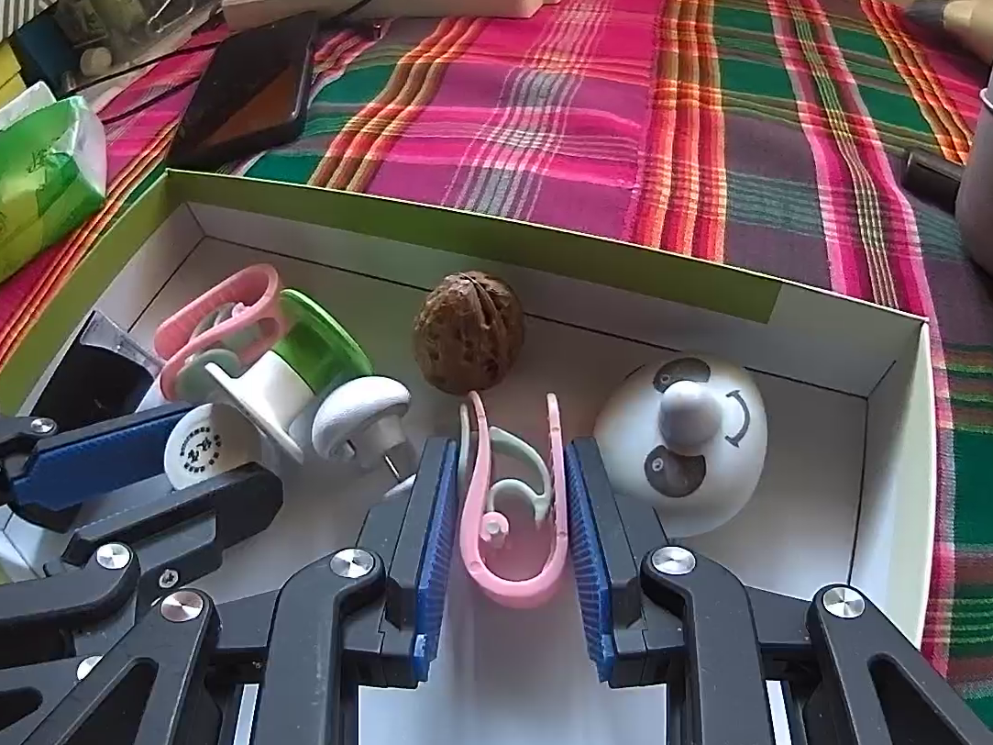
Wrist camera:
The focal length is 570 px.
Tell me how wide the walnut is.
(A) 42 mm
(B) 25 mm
B
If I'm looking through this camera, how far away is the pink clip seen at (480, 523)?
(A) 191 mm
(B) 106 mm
B
